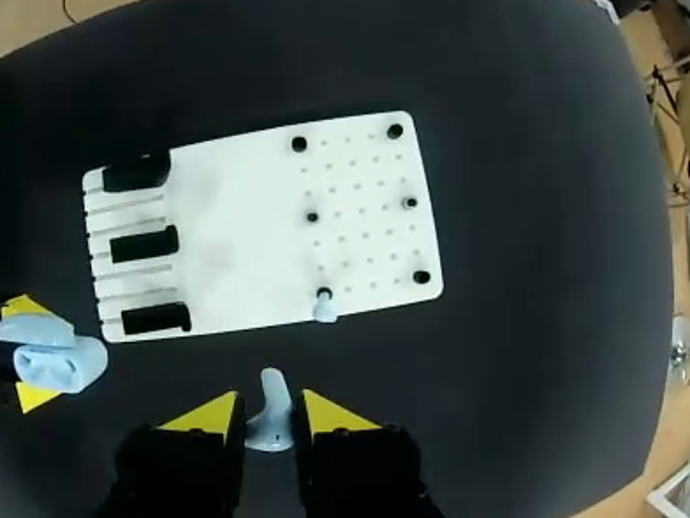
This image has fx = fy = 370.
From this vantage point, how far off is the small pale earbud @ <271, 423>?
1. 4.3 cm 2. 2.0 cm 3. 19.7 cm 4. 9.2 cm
4
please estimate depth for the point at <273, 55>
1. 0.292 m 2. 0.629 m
1
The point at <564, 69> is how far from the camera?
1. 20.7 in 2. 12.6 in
2
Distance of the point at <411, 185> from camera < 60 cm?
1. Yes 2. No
1
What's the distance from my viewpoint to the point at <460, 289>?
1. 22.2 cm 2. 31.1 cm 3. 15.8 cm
2
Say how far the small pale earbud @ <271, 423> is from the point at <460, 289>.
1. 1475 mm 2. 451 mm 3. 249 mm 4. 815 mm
3
